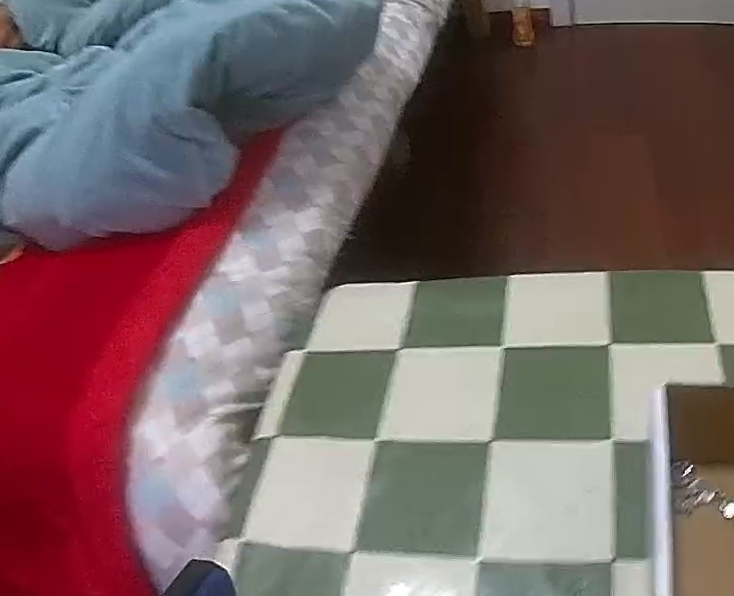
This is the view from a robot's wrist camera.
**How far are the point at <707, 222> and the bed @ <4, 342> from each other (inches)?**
~47.5 in.

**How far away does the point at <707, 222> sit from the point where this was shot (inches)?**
~44.6 in.

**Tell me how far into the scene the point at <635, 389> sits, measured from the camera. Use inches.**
~14.7 in.

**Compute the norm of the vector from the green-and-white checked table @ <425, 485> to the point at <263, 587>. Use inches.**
~4.7 in.

